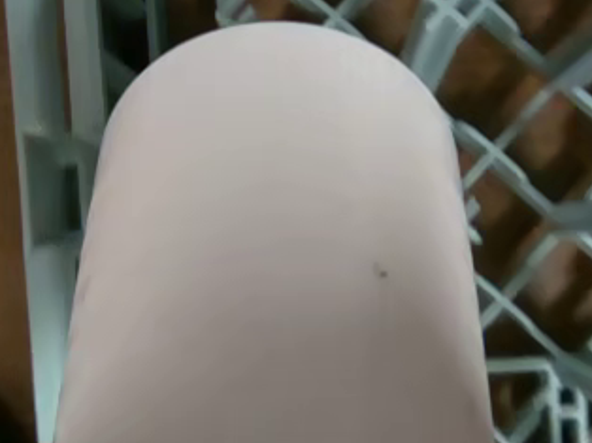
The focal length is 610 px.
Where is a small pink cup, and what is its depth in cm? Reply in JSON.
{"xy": [276, 306], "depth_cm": 6.8}
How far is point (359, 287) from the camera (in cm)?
7.1
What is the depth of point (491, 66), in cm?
23.4
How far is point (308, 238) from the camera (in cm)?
7.2
